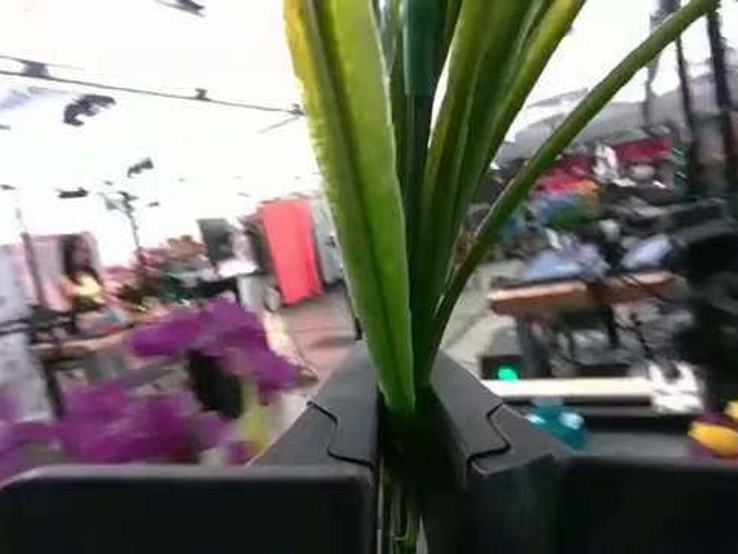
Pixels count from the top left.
How far from the camera would you say the point at (423, 320) is? Report lengths in centimetres.
Answer:
8.6 cm
How far is the point at (695, 307) away from the point at (400, 410)? Report lengths in centimetres.
Answer:
53.7 cm
Which is farther out, the point at (489, 100) or the point at (695, 307)?
Answer:
the point at (695, 307)
Estimate the true distance between the point at (634, 419) and the point at (489, 100). Report lengths in centimetres.
Answer:
73.9 cm
